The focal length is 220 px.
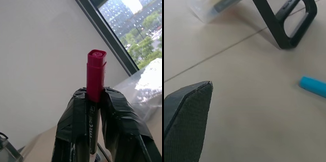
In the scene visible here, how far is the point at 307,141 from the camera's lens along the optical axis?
0.160 metres

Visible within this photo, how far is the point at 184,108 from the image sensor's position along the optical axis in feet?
0.242

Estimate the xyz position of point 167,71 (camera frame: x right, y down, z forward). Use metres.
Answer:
(-0.078, -0.009, 0.230)

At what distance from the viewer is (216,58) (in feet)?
0.771

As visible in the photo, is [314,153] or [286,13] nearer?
[314,153]

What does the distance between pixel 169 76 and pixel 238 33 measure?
0.292 feet

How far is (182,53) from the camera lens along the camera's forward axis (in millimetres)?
246

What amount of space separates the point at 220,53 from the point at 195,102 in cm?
16.2

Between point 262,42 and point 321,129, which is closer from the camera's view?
point 321,129

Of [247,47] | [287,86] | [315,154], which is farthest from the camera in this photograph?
[247,47]

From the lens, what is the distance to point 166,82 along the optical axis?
8.72 inches

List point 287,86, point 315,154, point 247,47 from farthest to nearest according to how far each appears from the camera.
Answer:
point 247,47
point 287,86
point 315,154

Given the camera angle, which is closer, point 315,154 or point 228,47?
point 315,154

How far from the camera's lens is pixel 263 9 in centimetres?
20.7

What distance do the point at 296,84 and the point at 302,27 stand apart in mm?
77

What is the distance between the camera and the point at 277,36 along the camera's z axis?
223 mm

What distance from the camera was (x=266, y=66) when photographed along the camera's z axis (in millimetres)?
218

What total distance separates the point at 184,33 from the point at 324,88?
0.571ft

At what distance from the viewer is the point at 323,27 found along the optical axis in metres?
0.245

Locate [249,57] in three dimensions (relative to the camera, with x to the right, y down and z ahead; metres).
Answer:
(0.005, -0.025, 0.229)

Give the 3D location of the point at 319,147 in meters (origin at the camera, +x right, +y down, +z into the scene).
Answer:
(0.055, 0.049, 0.156)

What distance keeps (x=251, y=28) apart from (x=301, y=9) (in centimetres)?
6.9

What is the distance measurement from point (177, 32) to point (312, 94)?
0.177 m
